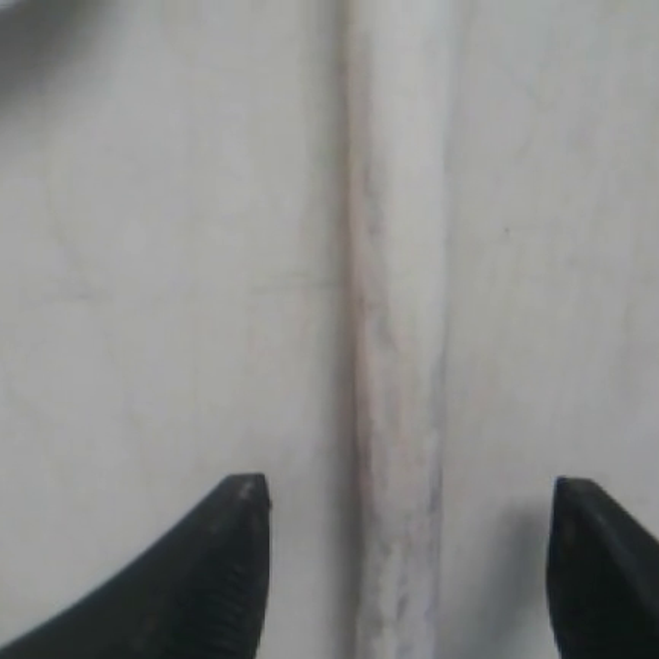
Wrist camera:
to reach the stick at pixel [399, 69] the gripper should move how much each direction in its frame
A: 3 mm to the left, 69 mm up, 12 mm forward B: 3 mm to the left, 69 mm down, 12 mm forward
A
